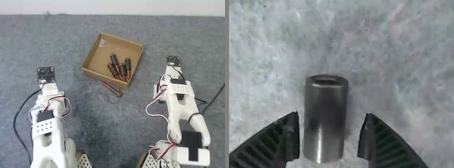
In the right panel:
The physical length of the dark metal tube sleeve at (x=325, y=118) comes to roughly four centimetres.
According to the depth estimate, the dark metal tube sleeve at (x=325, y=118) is twelve centimetres from the camera.
